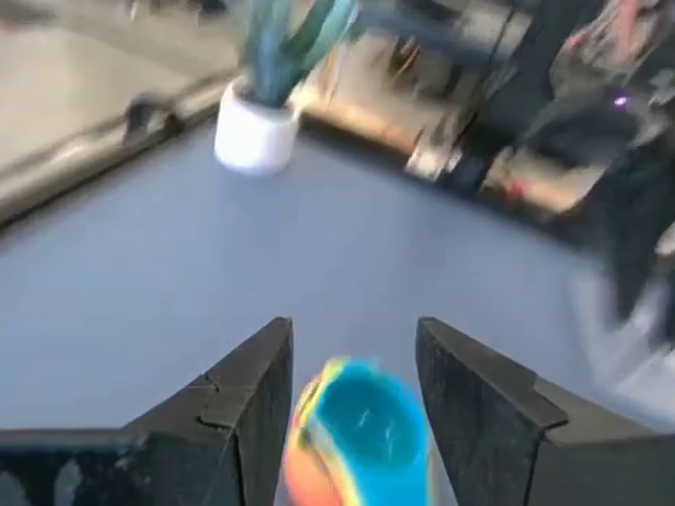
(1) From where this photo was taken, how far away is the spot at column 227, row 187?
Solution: about 510 mm
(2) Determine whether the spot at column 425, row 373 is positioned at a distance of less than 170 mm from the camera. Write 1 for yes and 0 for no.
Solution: 1
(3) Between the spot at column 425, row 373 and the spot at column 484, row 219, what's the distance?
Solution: about 560 mm
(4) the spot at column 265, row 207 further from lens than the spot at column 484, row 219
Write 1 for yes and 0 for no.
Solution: 0
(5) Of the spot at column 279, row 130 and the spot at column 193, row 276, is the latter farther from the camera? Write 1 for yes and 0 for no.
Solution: 0
